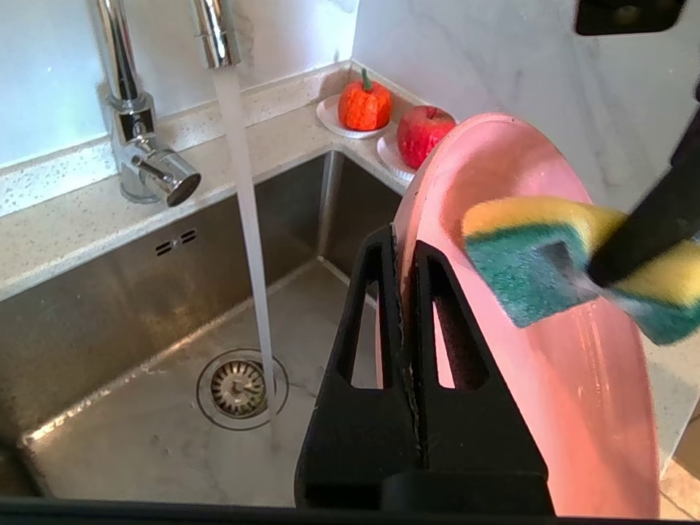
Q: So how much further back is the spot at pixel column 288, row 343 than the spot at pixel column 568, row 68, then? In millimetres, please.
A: 192
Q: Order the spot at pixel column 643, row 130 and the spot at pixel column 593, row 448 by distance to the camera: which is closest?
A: spot at pixel column 593, row 448
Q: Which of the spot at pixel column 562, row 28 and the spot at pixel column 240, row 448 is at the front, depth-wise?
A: spot at pixel column 562, row 28
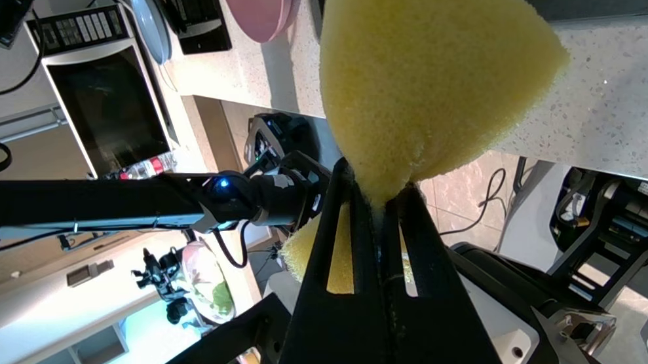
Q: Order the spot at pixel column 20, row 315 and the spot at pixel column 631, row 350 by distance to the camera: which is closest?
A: spot at pixel column 631, row 350
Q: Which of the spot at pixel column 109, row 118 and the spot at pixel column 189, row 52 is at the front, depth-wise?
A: spot at pixel column 189, row 52
